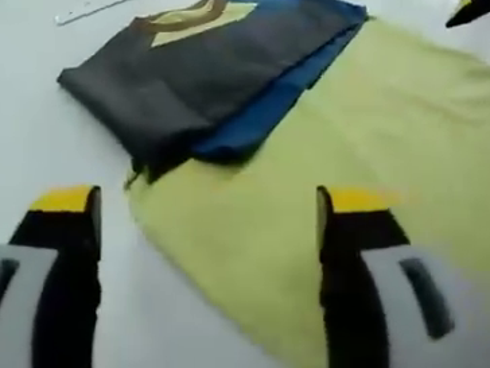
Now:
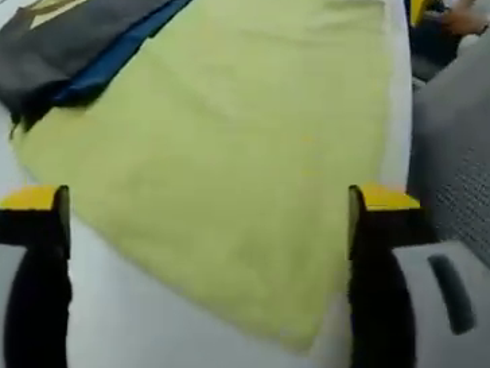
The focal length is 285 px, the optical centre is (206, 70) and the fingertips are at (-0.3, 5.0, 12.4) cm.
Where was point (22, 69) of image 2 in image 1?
[144, 99]
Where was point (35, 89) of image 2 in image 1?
[168, 134]
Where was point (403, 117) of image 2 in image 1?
out of view
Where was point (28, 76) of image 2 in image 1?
[154, 110]
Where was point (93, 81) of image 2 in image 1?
[248, 137]
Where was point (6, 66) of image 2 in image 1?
[121, 90]
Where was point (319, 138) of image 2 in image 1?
[476, 229]
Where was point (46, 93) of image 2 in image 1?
[183, 142]
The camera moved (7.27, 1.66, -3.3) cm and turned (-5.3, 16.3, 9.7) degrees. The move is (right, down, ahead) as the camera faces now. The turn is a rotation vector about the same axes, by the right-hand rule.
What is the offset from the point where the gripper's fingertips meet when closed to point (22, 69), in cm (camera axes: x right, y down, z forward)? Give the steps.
Same point in image 1: (144, 99)
Lens distortion: too large to triangulate
Depth by eye ≈ 23.2 cm
Right of the camera ≈ -17.7 cm
Down from the camera ≈ -0.1 cm
Offset = (right, down, depth) - fingertips = (-17.7, -0.1, 23.2) - (-0.3, 5.0, 12.4) = (-17.4, -5.1, 10.8) cm
If I closed now, would that point be between the fingertips? no
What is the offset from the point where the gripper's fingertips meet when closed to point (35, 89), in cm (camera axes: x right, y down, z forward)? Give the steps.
Same point in image 1: (168, 134)
Lens distortion: too large to triangulate
Depth by eye ≈ 19.9 cm
Right of the camera ≈ -13.7 cm
Down from the camera ≈ 1.5 cm
Offset = (right, down, depth) - fingertips = (-13.7, 1.5, 19.9) - (-0.3, 5.0, 12.4) = (-13.4, -3.5, 7.5) cm
If I closed now, would that point be between the fingertips? no
